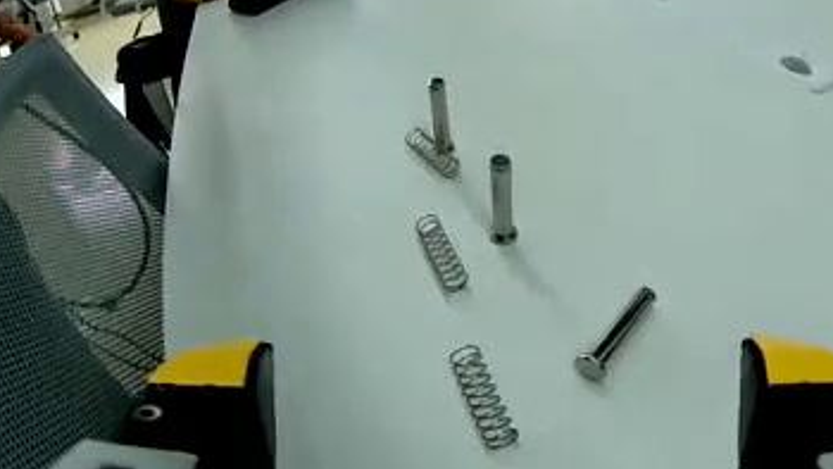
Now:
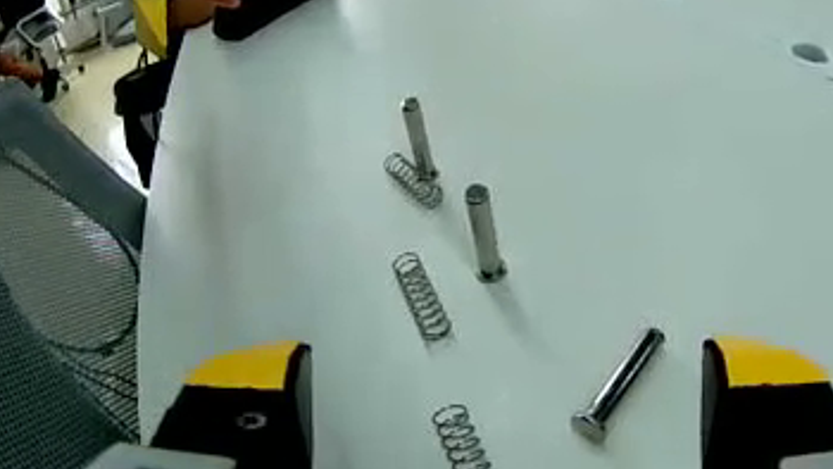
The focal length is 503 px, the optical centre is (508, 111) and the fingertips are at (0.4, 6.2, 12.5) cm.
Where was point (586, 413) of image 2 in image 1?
[588, 353]
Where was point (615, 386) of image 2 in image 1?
[613, 333]
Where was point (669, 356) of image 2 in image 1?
[660, 312]
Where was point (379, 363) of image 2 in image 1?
[399, 311]
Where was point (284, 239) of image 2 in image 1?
[308, 199]
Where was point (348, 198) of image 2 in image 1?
[371, 164]
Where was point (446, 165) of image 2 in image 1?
[463, 140]
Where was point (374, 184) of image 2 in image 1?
[396, 154]
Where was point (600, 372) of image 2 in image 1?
[601, 322]
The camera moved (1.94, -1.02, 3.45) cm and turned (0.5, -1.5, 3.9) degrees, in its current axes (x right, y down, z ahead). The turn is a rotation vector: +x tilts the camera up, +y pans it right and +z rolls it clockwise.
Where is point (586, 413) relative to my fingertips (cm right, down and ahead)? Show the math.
In image 1: (588, 353)
Lens distortion: too large to triangulate
Depth by eye ≈ 17.8 cm
Right of the camera ≈ 3.2 cm
Down from the camera ≈ 12.4 cm
Offset = (right, down, depth) - fingertips = (3.2, 12.4, 17.8) - (0.4, 6.2, 12.5) = (2.8, 6.2, 5.3) cm
Between the fingers? no
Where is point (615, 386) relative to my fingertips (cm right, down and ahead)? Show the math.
In image 1: (613, 333)
Lens distortion: too large to triangulate
Depth by eye ≈ 18.8 cm
Right of the camera ≈ 4.5 cm
Down from the camera ≈ 11.7 cm
Offset = (right, down, depth) - fingertips = (4.5, 11.7, 18.8) - (0.4, 6.2, 12.5) = (4.1, 5.5, 6.3) cm
Between the fingers? no
